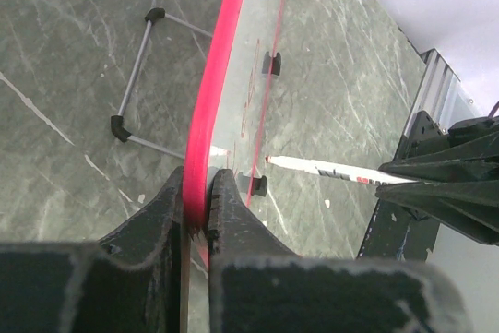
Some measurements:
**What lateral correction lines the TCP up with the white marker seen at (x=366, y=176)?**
Right by 10.4 cm.

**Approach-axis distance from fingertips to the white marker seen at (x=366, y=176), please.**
~6.4 cm.

